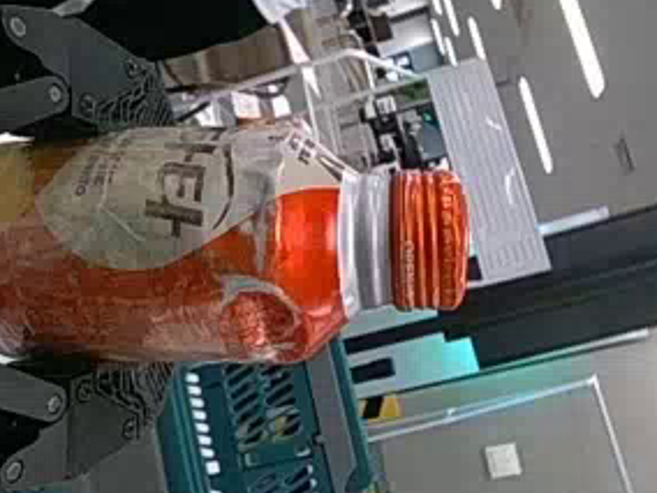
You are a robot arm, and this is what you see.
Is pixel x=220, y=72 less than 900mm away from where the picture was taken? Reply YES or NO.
NO
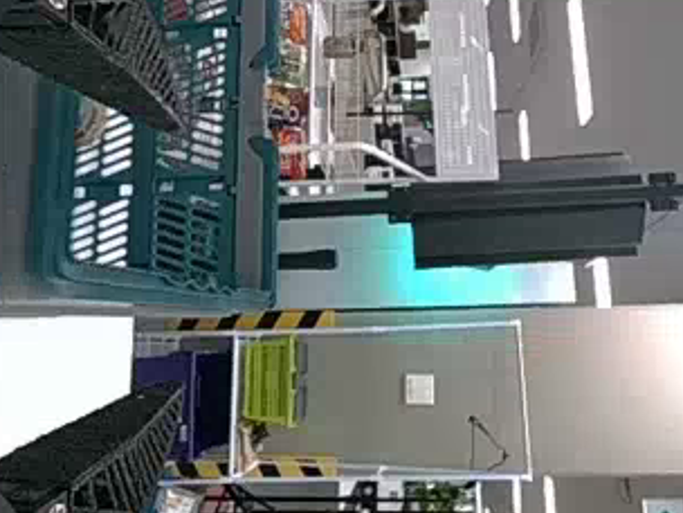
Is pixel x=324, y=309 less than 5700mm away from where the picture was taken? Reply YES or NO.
YES
